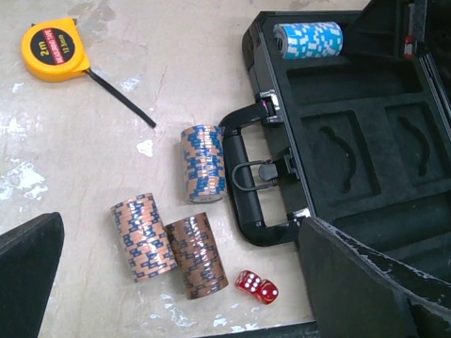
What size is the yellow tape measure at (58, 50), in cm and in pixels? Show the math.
Actual span: about 5.5 cm
Edge pixels: (24, 60), (82, 43)
Span in the image = sqrt((82 - 24)^2 + (60 - 43)^2) = 60 px
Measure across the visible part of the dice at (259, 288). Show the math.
Actual span: about 4.1 cm
Edge pixels: (238, 275), (275, 298)
Span in the image = sqrt((275 - 238)^2 + (298 - 275)^2) = 44 px
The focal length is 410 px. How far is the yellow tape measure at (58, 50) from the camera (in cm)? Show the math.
Depth = focal length * actual span / span in the image = 410 * 5.5 / 60 = 37.6 cm
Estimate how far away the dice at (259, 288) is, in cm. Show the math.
Depth = focal length * actual span / span in the image = 410 * 4.1 / 44 = 38.2 cm
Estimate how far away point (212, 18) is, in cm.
47.1
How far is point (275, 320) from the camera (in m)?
0.393
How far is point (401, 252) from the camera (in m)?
0.396
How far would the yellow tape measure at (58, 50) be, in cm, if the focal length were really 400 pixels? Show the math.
Depth = focal length * actual span / span in the image = 400 * 5.5 / 60 = 36.7 cm
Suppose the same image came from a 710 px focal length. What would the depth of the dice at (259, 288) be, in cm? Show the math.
Depth = focal length * actual span / span in the image = 710 * 4.1 / 44 = 66.2 cm
